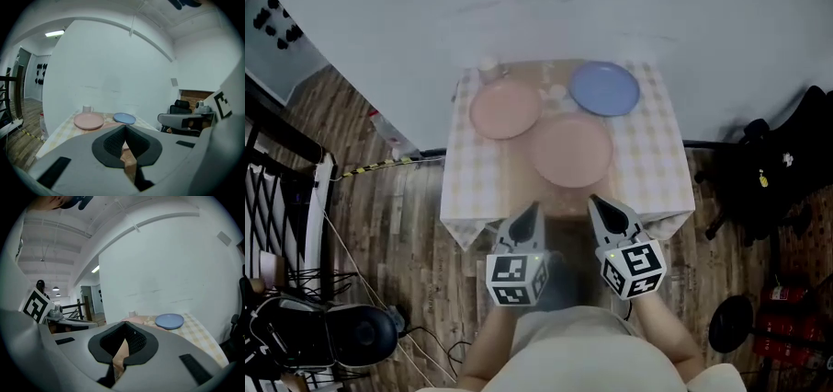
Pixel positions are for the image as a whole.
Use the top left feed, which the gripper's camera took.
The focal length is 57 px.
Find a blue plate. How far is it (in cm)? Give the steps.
Position in the image: (124, 118)
Edge pixels: (113, 116), (135, 121)
Span in the image = √((135 − 113)² + (121 − 116)²) = 23 px
Real span ≈ 24.6 cm
Depth = focal length × real span ÷ span in the image = 57 × 24.6 ÷ 23 = 61.0 cm
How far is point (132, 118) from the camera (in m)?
0.643
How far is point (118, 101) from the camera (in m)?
0.743
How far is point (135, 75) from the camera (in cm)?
79.0
